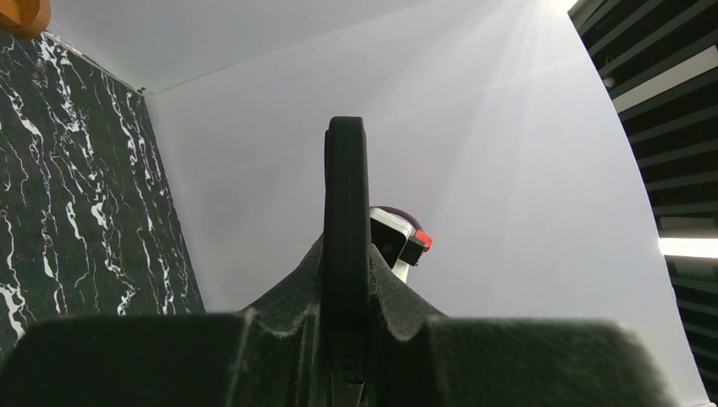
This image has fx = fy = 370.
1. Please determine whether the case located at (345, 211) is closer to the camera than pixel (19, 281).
yes
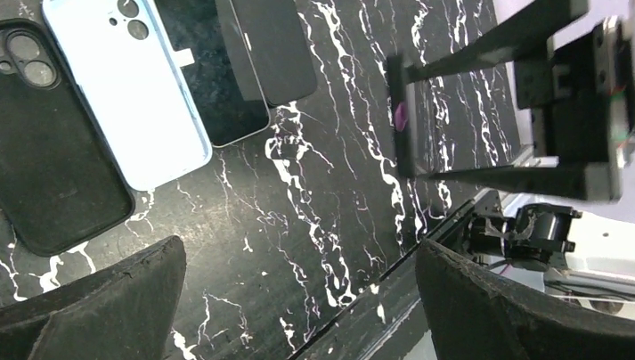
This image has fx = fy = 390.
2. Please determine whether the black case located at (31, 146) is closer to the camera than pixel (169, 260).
no
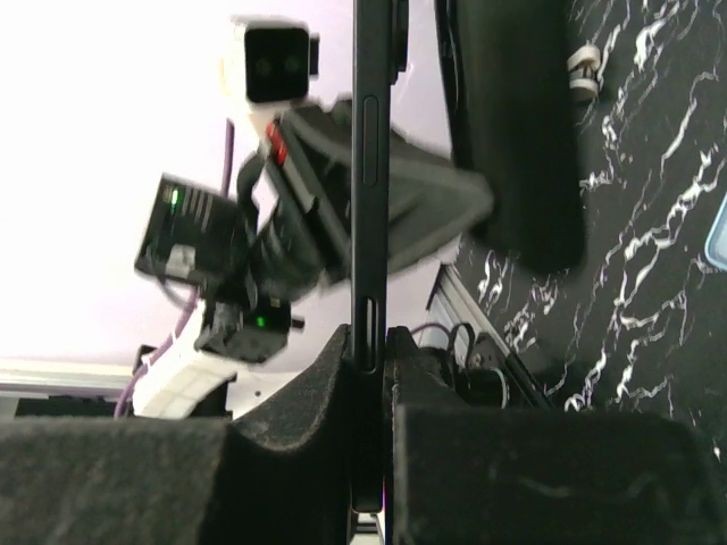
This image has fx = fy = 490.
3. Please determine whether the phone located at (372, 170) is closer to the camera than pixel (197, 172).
yes
